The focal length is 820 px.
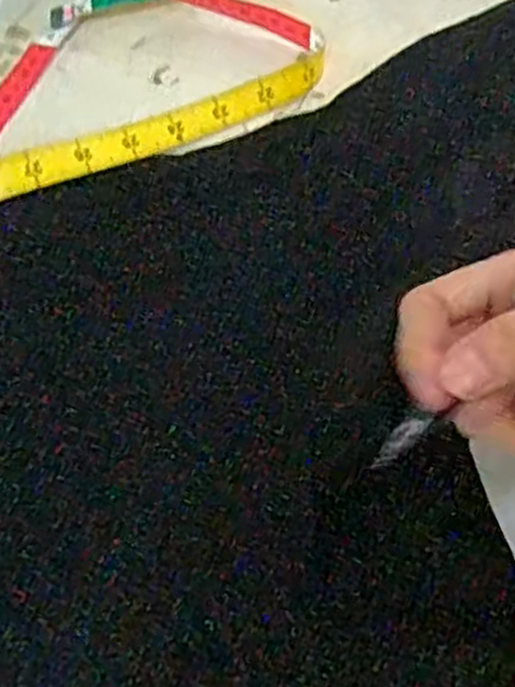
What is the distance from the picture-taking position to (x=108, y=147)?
39.3cm

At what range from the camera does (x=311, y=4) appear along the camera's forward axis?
0.46 meters

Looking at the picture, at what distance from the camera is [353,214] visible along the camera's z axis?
42.6 cm

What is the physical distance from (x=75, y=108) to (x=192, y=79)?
0.213ft

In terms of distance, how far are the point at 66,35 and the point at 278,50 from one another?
0.12 meters

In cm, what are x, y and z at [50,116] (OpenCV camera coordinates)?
(-11.0, -12.2, 43.2)

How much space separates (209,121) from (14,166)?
0.10 meters

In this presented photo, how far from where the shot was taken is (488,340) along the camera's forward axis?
0.800 feet

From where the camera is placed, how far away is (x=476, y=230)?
16.16 inches

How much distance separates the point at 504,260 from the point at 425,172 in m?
0.15

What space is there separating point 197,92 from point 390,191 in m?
0.12

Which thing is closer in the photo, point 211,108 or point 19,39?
point 211,108

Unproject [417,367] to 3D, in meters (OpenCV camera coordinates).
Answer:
(0.052, 0.008, 0.264)

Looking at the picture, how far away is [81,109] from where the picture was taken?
434 mm

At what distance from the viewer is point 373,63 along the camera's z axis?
0.41 metres

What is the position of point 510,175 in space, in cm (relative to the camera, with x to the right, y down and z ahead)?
(12.7, -8.5, 40.0)

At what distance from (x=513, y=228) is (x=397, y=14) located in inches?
5.49

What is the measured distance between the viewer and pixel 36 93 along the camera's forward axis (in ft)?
1.45

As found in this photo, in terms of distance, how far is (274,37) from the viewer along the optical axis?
1.446ft

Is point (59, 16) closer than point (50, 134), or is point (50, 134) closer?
point (50, 134)
